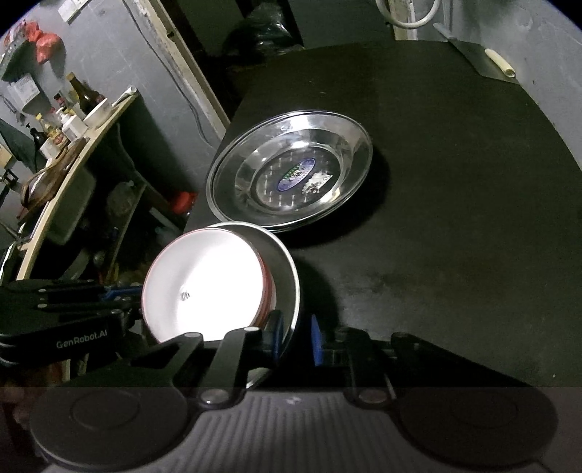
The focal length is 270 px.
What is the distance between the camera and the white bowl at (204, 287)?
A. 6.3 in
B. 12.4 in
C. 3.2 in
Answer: A.
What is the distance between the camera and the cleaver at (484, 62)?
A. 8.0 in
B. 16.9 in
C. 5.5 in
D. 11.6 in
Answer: D.
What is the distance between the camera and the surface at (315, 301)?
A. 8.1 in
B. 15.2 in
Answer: A.
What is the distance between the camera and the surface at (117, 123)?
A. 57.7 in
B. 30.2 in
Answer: B.
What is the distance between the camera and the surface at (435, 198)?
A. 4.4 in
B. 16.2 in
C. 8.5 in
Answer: C.
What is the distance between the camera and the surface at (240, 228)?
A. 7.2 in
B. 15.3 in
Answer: A.
